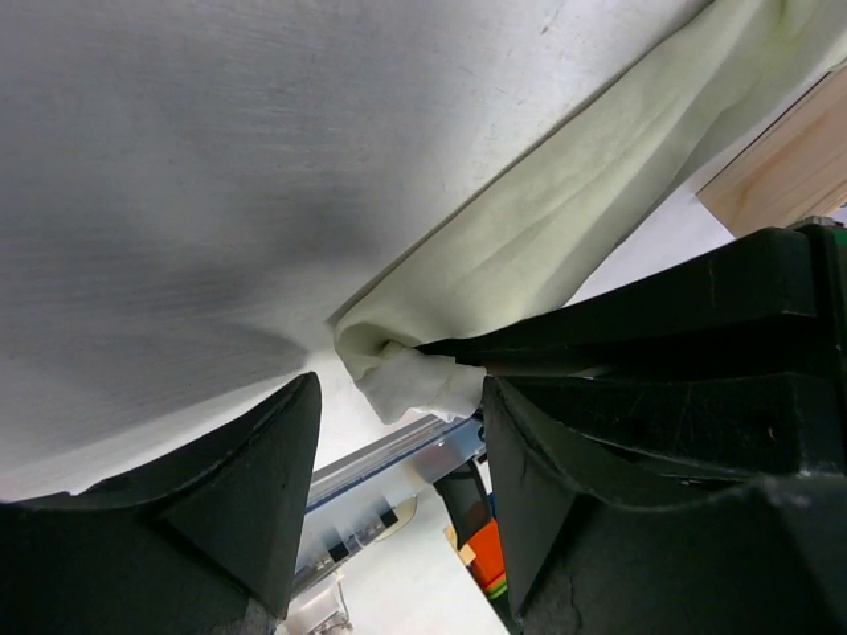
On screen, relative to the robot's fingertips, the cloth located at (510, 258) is higher.
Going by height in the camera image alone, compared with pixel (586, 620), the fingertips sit higher.
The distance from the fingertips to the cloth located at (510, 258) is 0.046 m.
